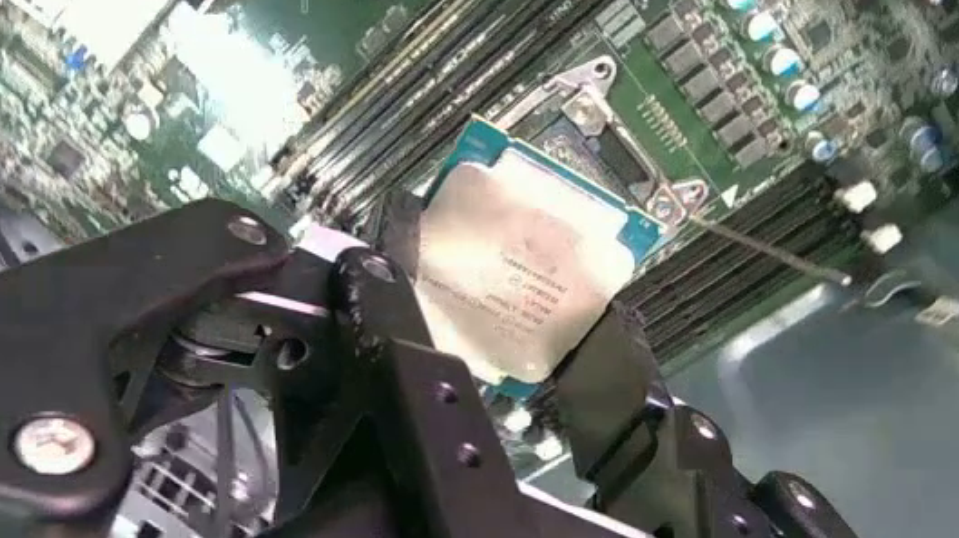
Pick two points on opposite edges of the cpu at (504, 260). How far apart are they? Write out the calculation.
Physical span ≈ 4.3 cm
Endpoints: (420, 211), (600, 316)
Span in pixels = √((600 − 420)² + (316 − 211)²) = 208 px
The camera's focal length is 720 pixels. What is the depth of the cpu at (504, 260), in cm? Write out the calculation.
Distance from the camera = focal length × physical span ÷ span in pixels = 720 × 4.3 ÷ 208 = 14.9 cm
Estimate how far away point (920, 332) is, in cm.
23.8
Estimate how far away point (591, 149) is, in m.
0.25
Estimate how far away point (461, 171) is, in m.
0.13
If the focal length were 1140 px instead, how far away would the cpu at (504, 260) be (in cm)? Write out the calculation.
Distance from the camera = focal length × physical span ÷ span in pixels = 1140 × 4.3 ÷ 208 = 23.6 cm
